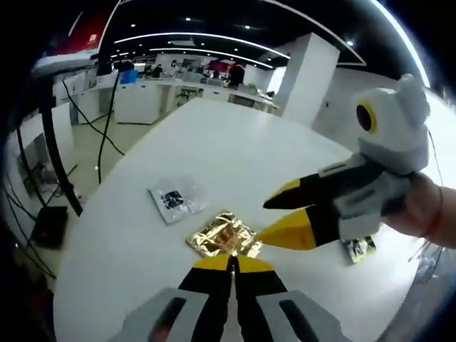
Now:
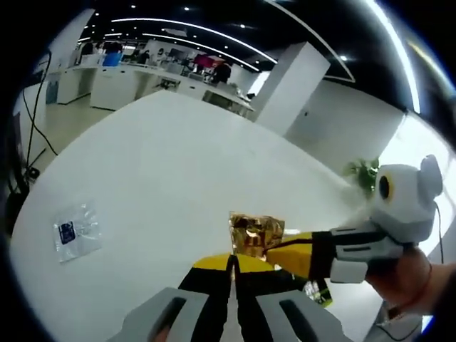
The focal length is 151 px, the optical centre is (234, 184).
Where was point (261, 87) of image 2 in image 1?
[281, 84]
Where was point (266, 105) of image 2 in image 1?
[289, 100]
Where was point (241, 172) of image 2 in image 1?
[291, 156]
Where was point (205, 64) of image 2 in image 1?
[220, 69]
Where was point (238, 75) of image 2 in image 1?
[253, 75]
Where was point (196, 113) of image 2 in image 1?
[237, 114]
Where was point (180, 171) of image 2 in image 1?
[251, 155]
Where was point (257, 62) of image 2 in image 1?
[269, 59]
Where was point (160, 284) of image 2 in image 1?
[266, 227]
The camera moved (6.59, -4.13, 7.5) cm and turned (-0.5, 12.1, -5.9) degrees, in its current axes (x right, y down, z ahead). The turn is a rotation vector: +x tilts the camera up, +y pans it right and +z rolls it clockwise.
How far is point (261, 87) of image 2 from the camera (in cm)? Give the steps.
In image 1: (281, 84)
Lens distortion: too large to triangulate
Depth ≈ 248.8 cm
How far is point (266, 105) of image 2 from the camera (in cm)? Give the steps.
In image 1: (289, 100)
Lens distortion: too large to triangulate
Depth ≈ 227.4 cm
